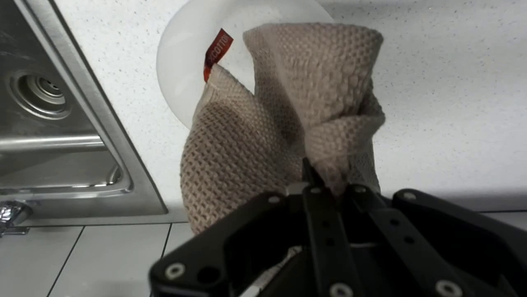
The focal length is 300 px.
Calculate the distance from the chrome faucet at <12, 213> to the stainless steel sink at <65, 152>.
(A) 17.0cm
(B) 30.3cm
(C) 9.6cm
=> (A) 17.0cm
